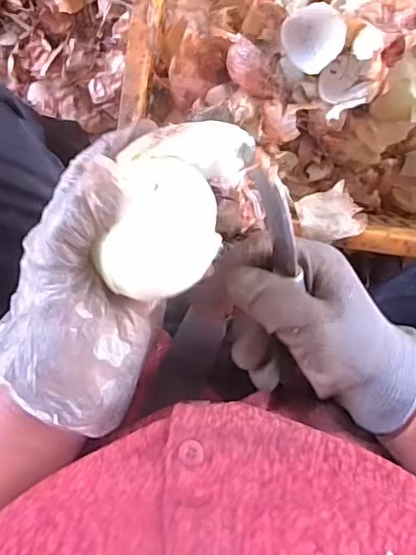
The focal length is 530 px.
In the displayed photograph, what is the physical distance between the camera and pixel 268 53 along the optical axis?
0.415m

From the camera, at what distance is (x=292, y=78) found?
16.79 inches

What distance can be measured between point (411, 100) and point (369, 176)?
9.4cm

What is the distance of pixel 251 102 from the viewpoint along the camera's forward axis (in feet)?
1.291

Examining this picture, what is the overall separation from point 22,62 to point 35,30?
42 mm

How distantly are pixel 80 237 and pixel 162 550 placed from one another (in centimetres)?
13.1

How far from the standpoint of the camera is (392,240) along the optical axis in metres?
0.416

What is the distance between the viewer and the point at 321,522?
0.246 metres

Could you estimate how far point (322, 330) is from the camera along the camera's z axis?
0.292m

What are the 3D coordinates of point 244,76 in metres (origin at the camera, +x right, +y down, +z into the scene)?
(0.028, -0.154, 0.377)

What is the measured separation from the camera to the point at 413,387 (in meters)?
0.311

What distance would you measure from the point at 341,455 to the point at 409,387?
52mm

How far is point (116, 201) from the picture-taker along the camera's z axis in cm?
25.2

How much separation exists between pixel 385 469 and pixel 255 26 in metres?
0.319

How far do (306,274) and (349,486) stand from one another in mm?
101

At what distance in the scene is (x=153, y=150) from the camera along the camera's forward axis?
0.262 metres

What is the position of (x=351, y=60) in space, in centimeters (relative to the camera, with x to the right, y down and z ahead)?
(12.1, -18.4, 41.5)

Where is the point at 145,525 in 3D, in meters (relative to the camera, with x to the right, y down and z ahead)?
(-0.025, 0.094, 0.245)
